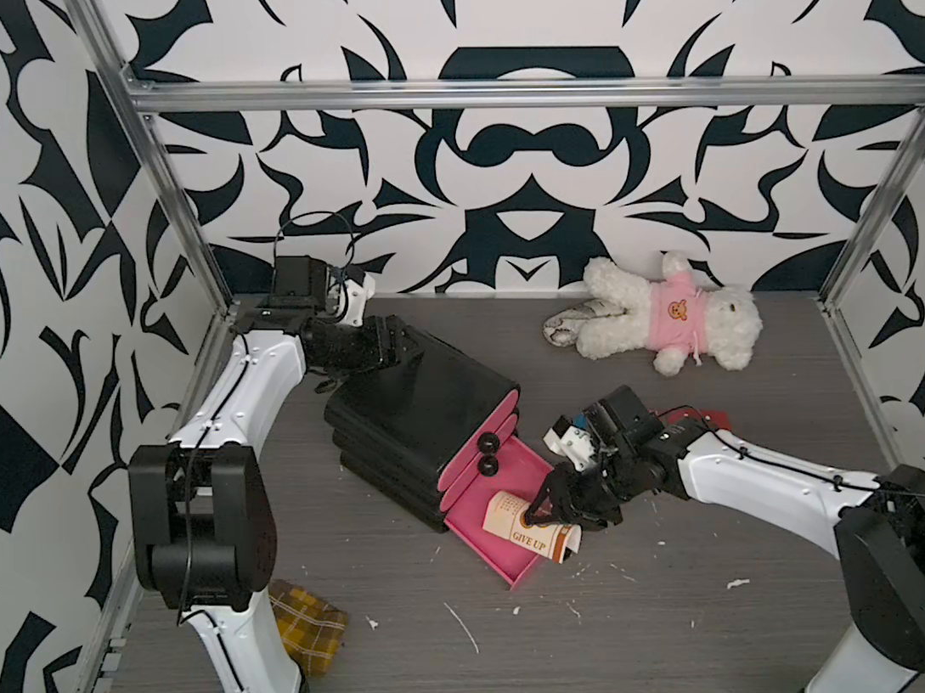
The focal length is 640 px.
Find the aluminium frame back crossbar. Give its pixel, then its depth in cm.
(279, 91), 94.5 cm
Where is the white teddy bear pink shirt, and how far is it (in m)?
(673, 318), 1.088 m
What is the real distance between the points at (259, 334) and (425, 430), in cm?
26.0
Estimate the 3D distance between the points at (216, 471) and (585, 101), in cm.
80.0
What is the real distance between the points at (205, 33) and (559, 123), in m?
0.517
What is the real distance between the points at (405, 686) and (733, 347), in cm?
72.7
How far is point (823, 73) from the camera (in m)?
0.943
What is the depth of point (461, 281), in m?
1.246
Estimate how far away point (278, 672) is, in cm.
62.9
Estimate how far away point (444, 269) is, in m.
1.224
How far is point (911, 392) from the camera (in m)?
1.043
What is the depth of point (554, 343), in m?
1.133
